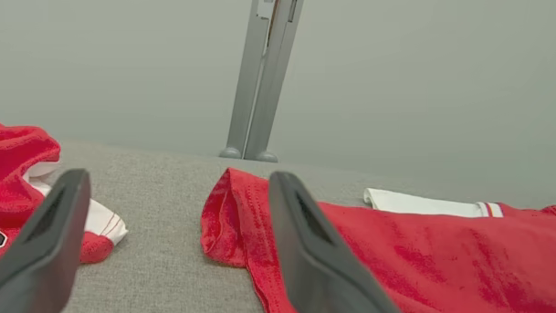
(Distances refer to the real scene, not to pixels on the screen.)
the spot at pixel 53,36 distance from the spot at pixel 511,266	0.639m
depth gap the spot at pixel 8,113 vs the spot at pixel 351,175	0.171m
the spot at pixel 441,307 depth (from camera)	0.309m
the spot at pixel 239,190 depth estimate	0.306m
